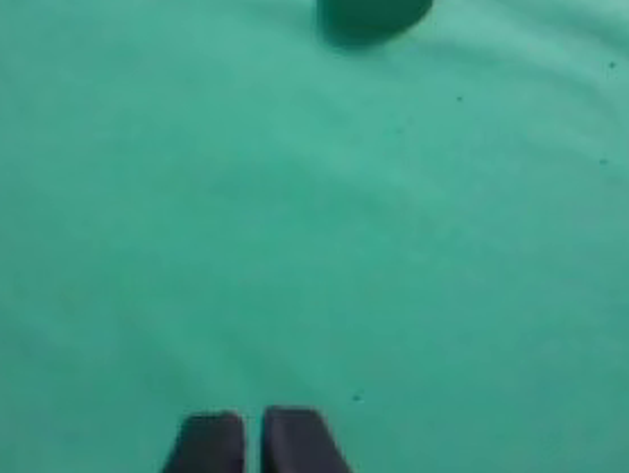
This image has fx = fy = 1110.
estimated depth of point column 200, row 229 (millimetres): 345
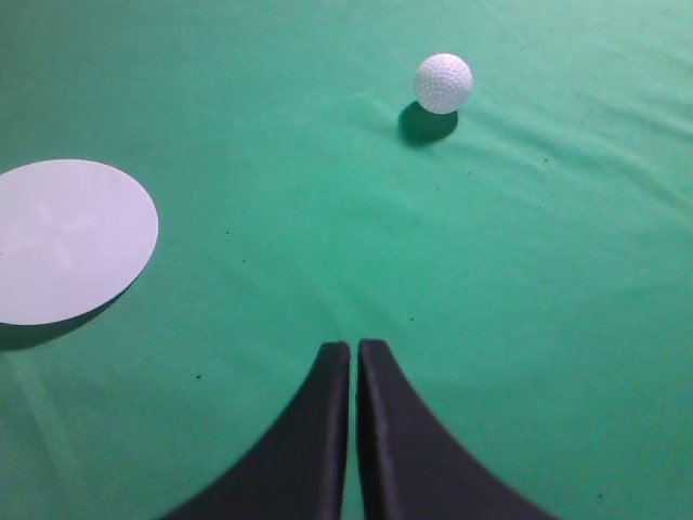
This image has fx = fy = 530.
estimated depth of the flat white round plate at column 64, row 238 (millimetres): 323
